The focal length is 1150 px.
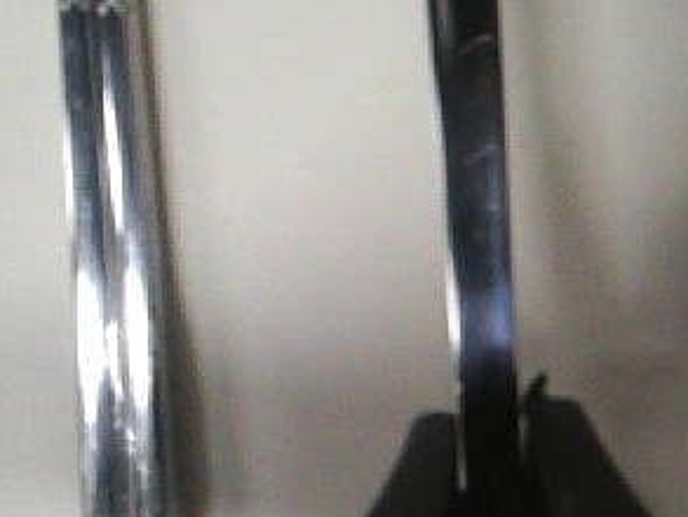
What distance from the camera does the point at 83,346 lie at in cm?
14.5

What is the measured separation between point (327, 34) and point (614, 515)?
6.8 centimetres

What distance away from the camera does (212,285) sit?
143 mm

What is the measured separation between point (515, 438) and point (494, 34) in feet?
0.135

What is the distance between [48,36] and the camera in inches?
5.49

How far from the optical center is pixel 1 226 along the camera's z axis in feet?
0.477

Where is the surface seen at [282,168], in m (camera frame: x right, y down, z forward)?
(-0.007, -0.011, 0.138)

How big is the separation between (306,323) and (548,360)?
0.029 meters

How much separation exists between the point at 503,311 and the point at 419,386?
0.026 metres

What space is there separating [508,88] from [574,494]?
0.054m

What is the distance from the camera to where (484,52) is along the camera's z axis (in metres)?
0.117

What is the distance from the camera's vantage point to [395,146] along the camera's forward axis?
5.30 inches

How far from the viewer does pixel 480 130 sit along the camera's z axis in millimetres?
117

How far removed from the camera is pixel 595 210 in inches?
5.19

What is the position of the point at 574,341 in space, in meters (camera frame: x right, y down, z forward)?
(0.027, 0.010, 0.135)

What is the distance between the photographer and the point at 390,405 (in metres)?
0.141

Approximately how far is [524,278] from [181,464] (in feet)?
0.158

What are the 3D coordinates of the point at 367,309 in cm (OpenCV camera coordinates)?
(0.3, 0.6, 13.9)
